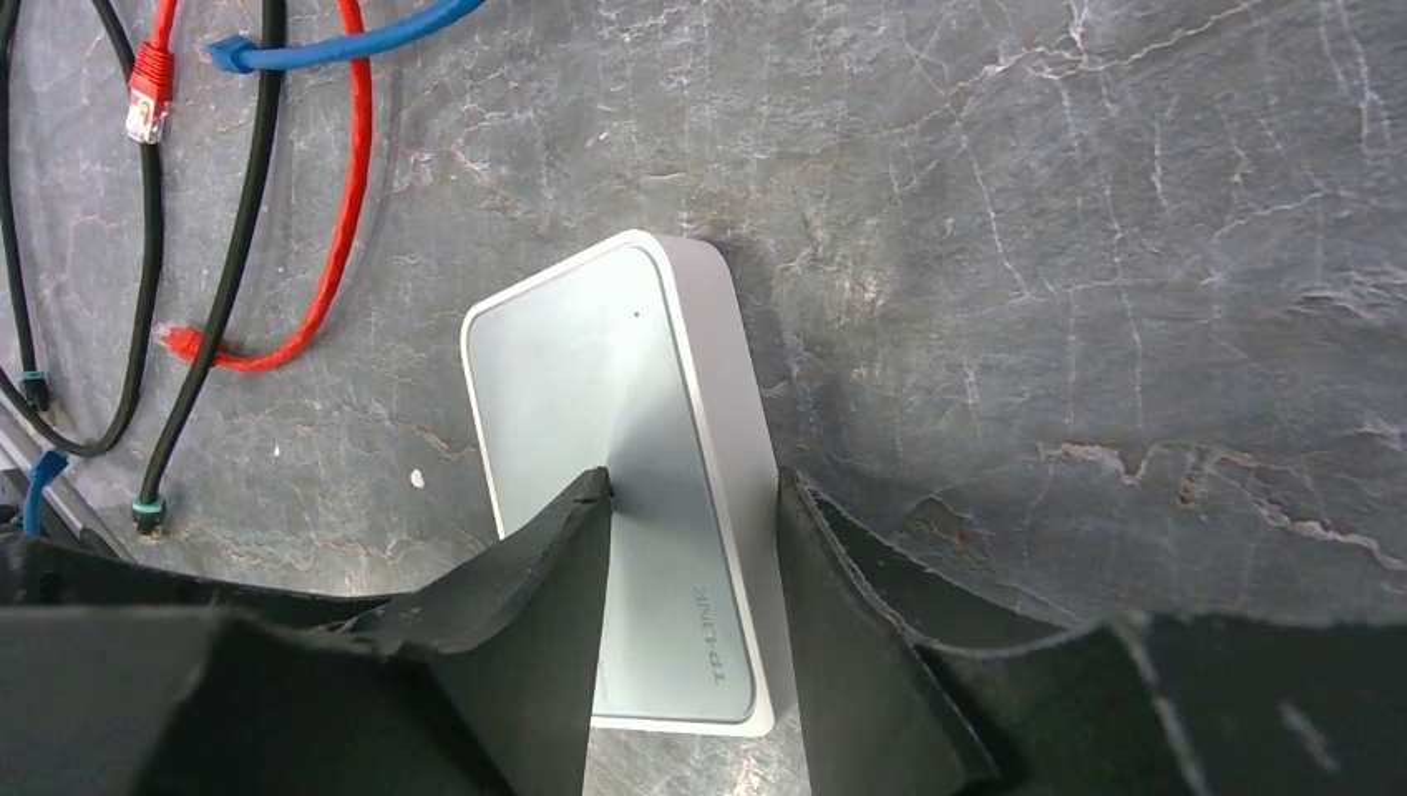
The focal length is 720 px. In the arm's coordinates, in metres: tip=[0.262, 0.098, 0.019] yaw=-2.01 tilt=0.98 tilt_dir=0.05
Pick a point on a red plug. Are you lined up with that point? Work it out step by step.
Red plug: at (153, 70)
Going straight down, the gripper lands at: (694, 482)
Error right in the image: about -0.293 m
Error up in the image: about 0.151 m
Image right, in the arm's axes = (cos(yaw), sin(yaw)) = (cos(-2.01), sin(-2.01)) = (-0.425, -0.905)
Image up, in the arm's axes = (-sin(yaw), cos(yaw)) = (0.905, -0.425)
Move = error right * image right + error up * image up = -0.293 * (-0.425, -0.905) + 0.151 * (0.905, -0.425) = (0.261, 0.201) m
New position = tip + move = (0.262, 0.098) + (0.261, 0.201) = (0.523, 0.299) m
Distance to move = sqrt(0.261^2 + 0.201^2) = 0.329 m
Lined up (within 0.02 m)? 0.329 >= 0.02, so no
